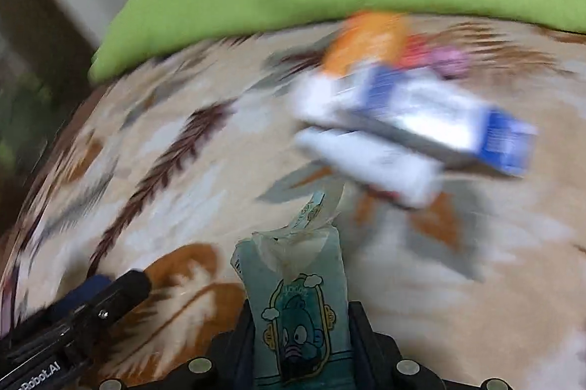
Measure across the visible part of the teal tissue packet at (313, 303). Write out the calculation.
Actual span: about 3.4 cm
Opposite edges: (249, 309), (348, 301)
Span in the image = sqrt((348 - 249)^2 + (309 - 301)^2) = 99 px
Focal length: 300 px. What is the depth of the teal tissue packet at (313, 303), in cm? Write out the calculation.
Depth = focal length * actual span / span in the image = 300 * 3.4 / 99 = 10.3 cm
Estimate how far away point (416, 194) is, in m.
0.15
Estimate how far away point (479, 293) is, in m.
0.13
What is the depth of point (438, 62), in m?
0.20
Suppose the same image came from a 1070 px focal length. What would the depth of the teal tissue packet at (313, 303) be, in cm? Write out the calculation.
Depth = focal length * actual span / span in the image = 1070 * 3.4 / 99 = 36.7 cm
